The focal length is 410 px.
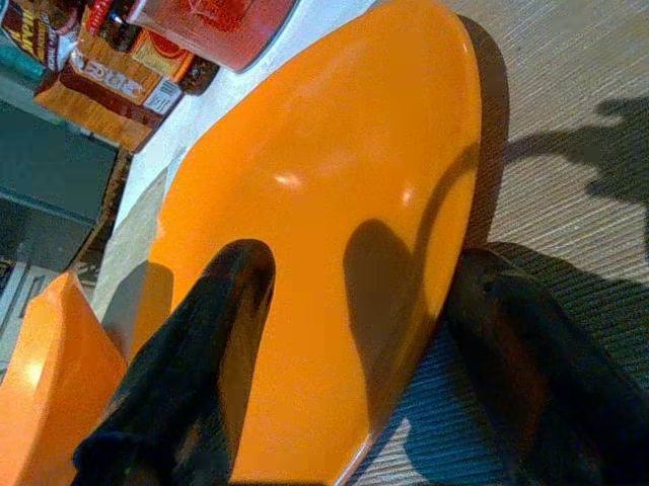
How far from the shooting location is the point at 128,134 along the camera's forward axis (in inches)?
18.67

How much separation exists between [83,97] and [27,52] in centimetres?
5.7

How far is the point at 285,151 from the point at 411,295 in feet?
0.408

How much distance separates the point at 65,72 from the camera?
401mm

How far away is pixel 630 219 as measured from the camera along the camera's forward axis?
0.277ft

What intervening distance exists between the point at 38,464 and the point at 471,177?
0.644 ft

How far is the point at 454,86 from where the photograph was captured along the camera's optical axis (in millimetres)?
103

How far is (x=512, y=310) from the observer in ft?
0.231

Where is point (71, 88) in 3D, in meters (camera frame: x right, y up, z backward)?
(-0.259, 0.153, -0.414)

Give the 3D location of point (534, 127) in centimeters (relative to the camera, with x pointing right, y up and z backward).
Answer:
(5.4, 2.9, -10.6)

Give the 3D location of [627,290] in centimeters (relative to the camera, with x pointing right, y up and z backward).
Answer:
(6.0, -1.0, -8.1)

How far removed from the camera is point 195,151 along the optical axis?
0.237 metres

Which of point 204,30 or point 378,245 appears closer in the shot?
point 378,245

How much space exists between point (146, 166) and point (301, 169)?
346mm

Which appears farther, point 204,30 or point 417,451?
point 204,30

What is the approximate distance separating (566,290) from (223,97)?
0.316m

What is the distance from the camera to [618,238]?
3.34 inches

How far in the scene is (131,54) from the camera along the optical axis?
0.343 m

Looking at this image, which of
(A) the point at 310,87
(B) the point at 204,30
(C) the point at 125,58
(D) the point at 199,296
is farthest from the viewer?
(C) the point at 125,58

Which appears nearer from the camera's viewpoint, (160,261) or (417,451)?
(417,451)

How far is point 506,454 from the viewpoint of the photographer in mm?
74

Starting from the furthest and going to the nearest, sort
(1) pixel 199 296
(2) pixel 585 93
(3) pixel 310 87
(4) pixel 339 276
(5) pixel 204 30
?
(5) pixel 204 30 → (3) pixel 310 87 → (4) pixel 339 276 → (2) pixel 585 93 → (1) pixel 199 296

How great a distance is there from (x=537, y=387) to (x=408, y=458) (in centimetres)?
4.4
